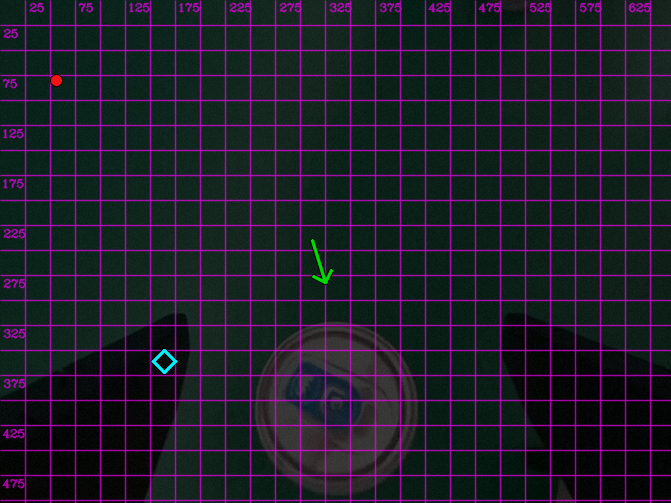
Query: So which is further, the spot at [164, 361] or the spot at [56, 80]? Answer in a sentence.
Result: The spot at [56, 80] lies farther out.
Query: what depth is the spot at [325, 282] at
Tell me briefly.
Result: Roughly 28.4 cm from the viewpoint.
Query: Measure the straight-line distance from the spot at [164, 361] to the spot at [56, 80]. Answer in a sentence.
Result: That's roughly 29.2 cm.
